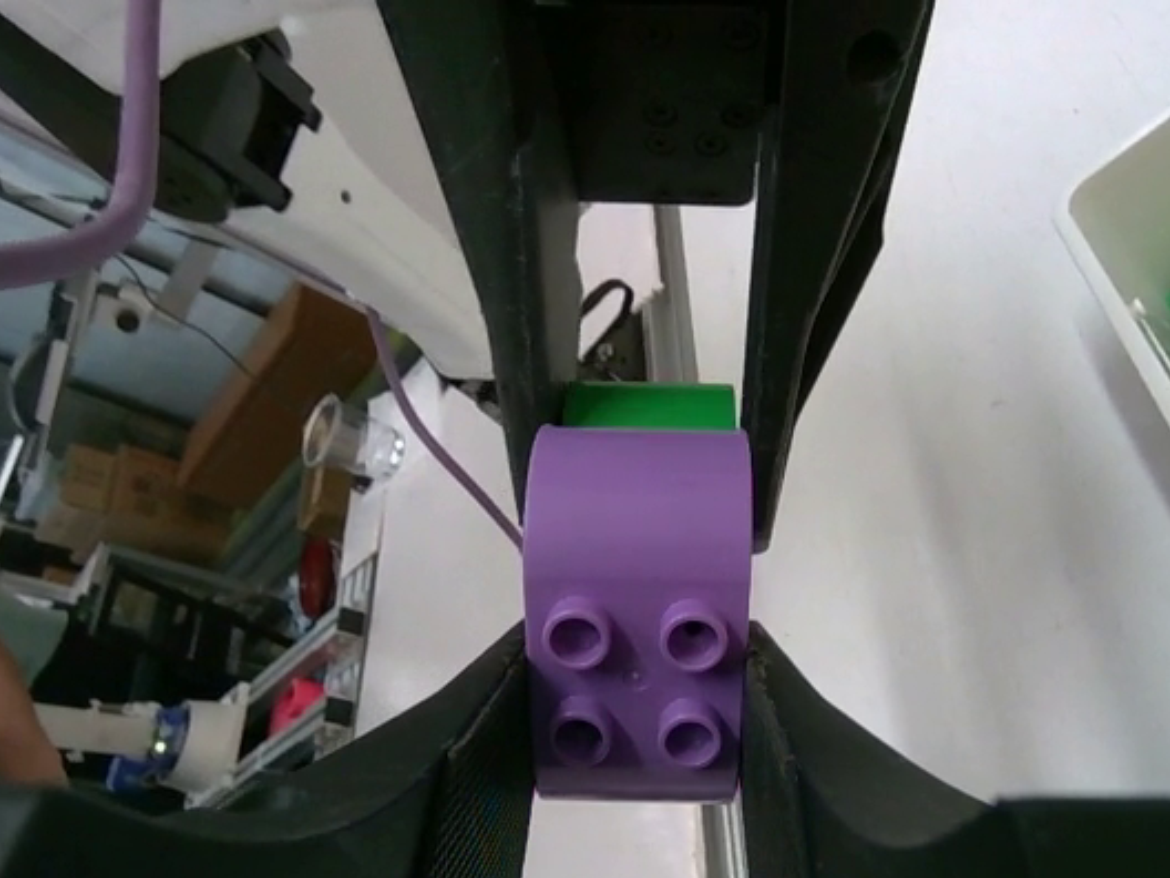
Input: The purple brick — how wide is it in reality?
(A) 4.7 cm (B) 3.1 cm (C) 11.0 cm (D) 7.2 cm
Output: (B)
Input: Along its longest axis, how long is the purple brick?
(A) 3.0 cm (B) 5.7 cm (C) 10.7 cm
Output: (B)
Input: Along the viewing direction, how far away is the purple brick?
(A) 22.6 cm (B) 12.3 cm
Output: (B)
